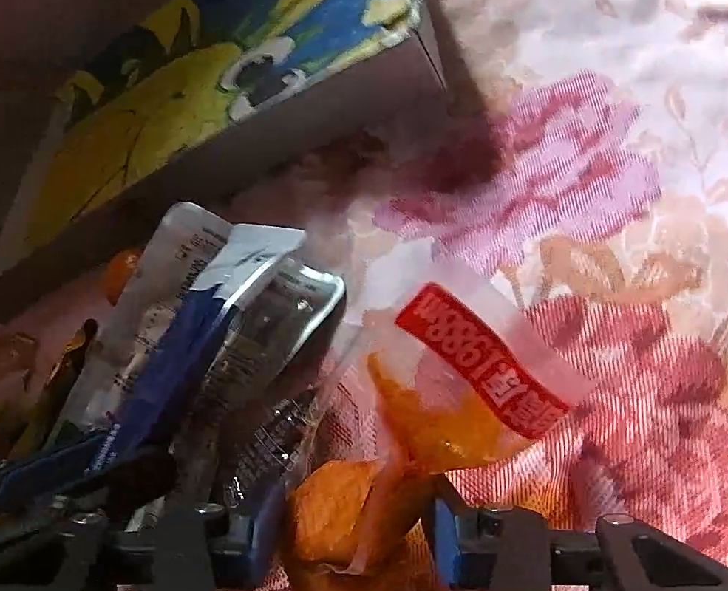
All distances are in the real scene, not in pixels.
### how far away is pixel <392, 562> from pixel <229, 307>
Roughly 0.113 meters.

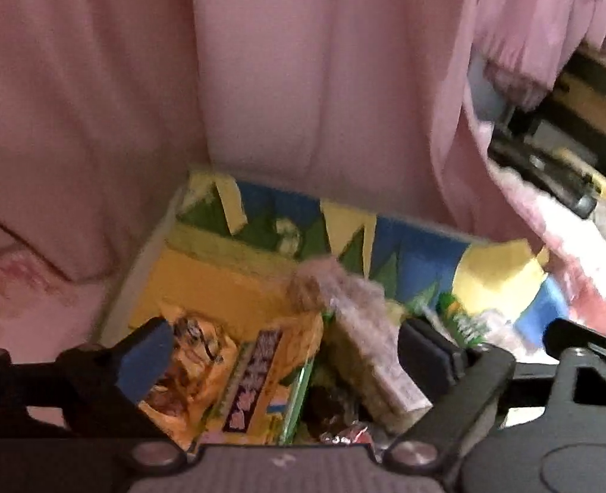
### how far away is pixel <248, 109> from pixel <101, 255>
Roughly 0.170 meters.

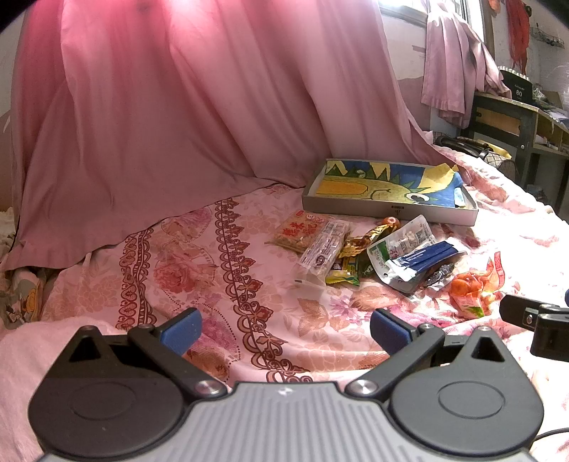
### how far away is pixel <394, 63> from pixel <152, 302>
Roughly 0.976 meters.

